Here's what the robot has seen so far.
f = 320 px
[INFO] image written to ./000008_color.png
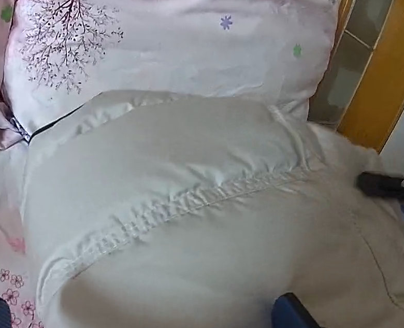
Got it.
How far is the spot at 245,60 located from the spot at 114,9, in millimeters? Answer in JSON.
{"estimate_mm": 183}
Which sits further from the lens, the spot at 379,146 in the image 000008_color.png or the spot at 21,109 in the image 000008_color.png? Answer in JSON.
{"estimate": "spot at 379,146 in the image 000008_color.png"}
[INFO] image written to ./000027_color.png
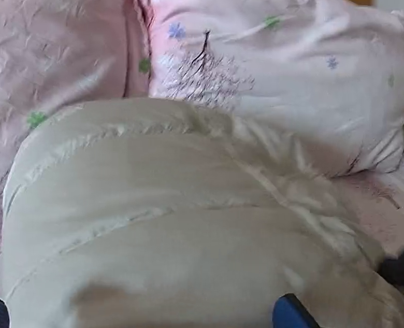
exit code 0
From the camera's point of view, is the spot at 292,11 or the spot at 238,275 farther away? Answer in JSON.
{"estimate": "spot at 292,11"}
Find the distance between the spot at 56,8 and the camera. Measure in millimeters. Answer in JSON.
{"estimate_mm": 323}
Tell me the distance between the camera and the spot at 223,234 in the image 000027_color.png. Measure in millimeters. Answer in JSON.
{"estimate_mm": 136}
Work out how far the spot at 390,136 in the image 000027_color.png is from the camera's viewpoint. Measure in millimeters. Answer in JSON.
{"estimate_mm": 509}
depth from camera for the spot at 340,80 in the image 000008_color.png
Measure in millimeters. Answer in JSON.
{"estimate_mm": 1460}
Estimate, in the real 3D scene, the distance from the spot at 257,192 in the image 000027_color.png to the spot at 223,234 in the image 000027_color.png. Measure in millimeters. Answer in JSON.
{"estimate_mm": 45}
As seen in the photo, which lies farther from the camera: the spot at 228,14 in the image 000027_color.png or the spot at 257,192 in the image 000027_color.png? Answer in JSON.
{"estimate": "spot at 228,14 in the image 000027_color.png"}
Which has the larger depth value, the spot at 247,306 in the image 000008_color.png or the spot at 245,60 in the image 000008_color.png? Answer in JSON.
{"estimate": "spot at 245,60 in the image 000008_color.png"}
